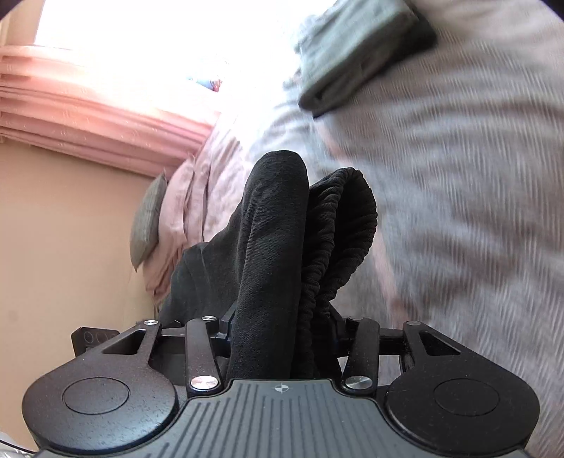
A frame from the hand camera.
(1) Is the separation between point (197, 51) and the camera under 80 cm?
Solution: No.
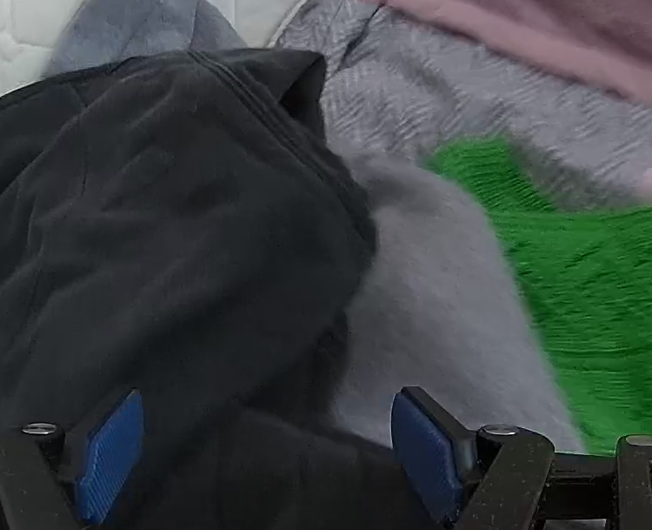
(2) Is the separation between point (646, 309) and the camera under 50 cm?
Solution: Yes.
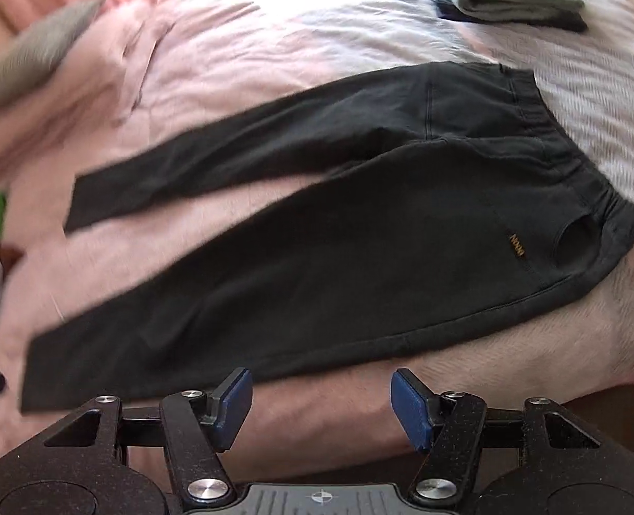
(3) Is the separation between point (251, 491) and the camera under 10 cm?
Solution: Yes.
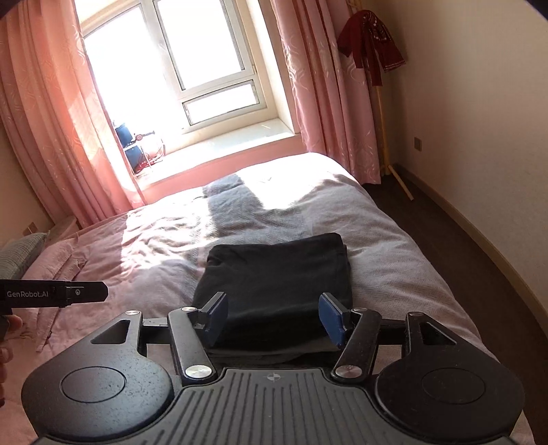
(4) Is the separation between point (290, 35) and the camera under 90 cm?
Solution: No.
